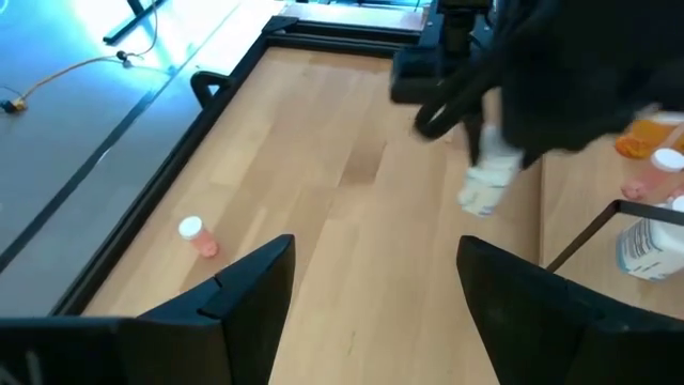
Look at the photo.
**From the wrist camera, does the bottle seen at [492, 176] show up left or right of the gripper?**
Right.

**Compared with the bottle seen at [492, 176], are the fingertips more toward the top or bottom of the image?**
Bottom.

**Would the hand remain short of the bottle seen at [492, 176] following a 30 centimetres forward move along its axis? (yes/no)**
No.

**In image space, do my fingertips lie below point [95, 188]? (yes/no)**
Yes.

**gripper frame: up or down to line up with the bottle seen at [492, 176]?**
Down.

